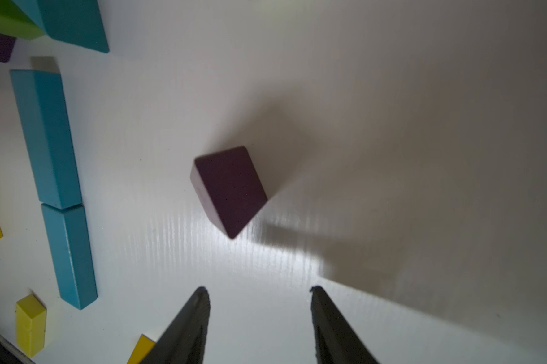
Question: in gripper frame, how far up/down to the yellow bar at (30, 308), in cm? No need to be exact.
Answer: 13 cm down

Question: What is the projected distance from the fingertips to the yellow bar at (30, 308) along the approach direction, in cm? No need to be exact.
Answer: about 8 cm

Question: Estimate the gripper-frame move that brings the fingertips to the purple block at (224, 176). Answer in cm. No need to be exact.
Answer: 1 cm left, 5 cm up and 1 cm forward

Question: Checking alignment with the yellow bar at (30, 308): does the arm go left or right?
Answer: left

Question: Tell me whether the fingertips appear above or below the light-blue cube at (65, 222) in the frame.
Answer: below

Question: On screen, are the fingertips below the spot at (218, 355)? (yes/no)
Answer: no

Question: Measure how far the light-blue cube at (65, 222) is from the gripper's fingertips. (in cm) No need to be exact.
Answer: about 16 cm

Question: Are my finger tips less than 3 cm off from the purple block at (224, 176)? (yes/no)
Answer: no

